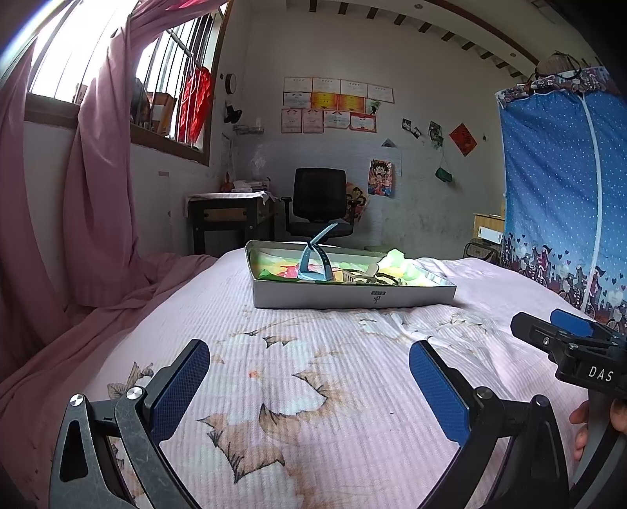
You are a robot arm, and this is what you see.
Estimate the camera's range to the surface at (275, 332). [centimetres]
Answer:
22.0
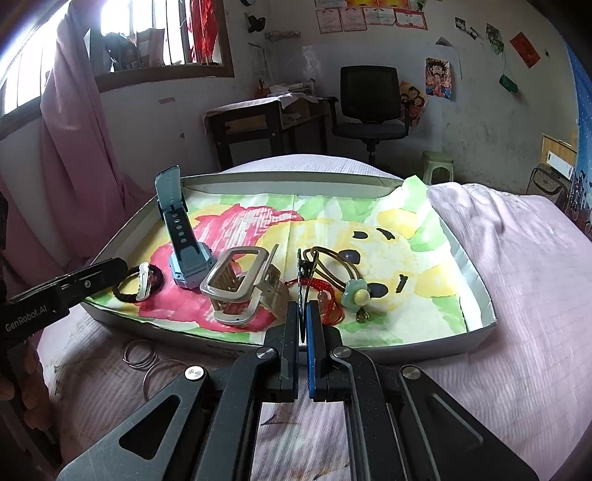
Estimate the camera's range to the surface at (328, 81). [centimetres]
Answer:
151.7
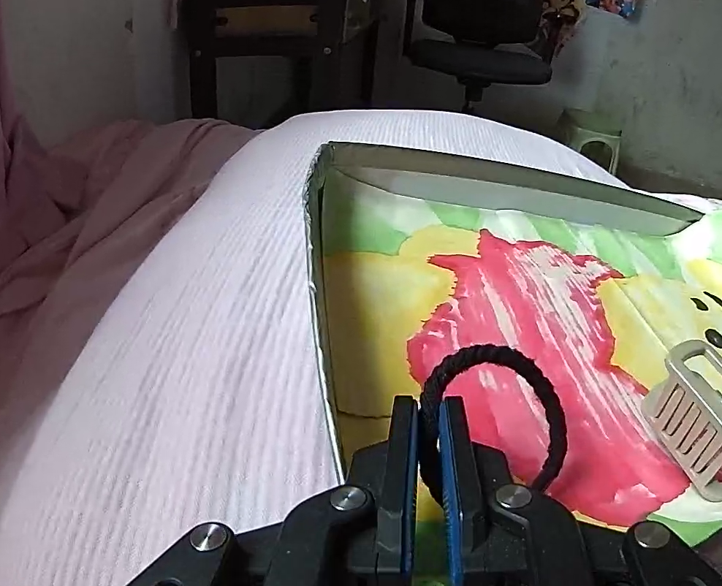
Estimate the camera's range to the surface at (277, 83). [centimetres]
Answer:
147.7
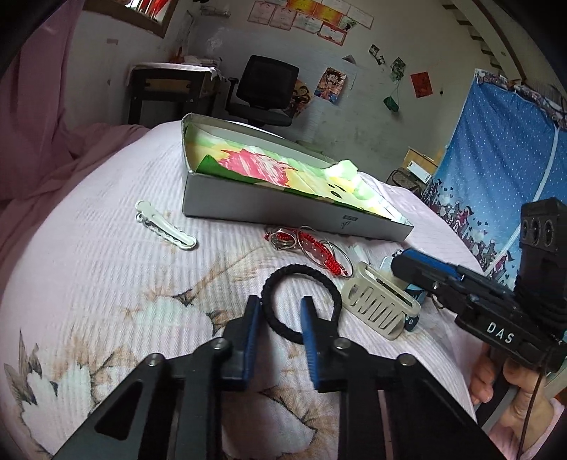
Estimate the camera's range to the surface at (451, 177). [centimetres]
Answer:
111.2
